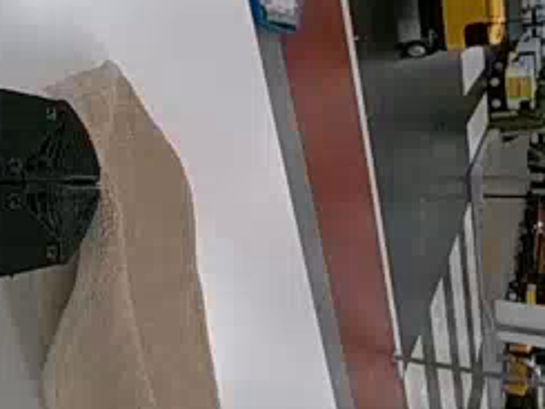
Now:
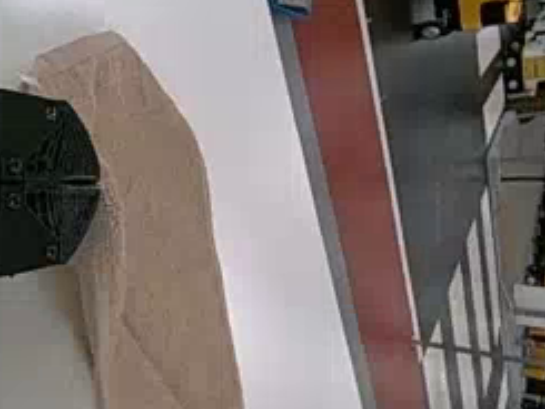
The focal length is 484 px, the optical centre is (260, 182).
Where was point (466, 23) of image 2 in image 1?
[450, 43]
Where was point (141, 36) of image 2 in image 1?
[130, 61]
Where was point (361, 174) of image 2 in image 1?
[346, 189]
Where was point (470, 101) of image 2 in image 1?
[454, 119]
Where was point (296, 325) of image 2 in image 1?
[276, 342]
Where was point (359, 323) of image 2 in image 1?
[341, 337]
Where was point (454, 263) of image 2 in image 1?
[437, 280]
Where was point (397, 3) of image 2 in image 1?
[383, 22]
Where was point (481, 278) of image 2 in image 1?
[463, 295]
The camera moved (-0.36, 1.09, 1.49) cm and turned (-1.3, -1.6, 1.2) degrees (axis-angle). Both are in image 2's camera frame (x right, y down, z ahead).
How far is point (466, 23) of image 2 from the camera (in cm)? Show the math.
Same point in image 1: (450, 43)
Lens distortion: small
Corrected for the turn = (450, 43) rotated by (1.3, 1.6, -1.2) degrees = (464, 25)
Parallax in x = 464 - 466 = -2 px, too small to triangulate
Depth ≈ 370.8 cm
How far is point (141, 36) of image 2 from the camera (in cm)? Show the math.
Same point in image 1: (130, 61)
Lens distortion: small
Corrected for the turn = (130, 61) rotated by (1.3, 1.6, -1.2) degrees = (141, 53)
Parallax in y = 53 - 36 = 17 px
Pixels from centre = 53 - 182 = -129 px
Depth = (focal length × move down - pixels from centre × move ahead) / parallax = (484 × 1.09 - (-129) × 1.49) / 17 = (527.56 - (-192.21)) / 17 = 719.77 / 17 = 42.3 cm
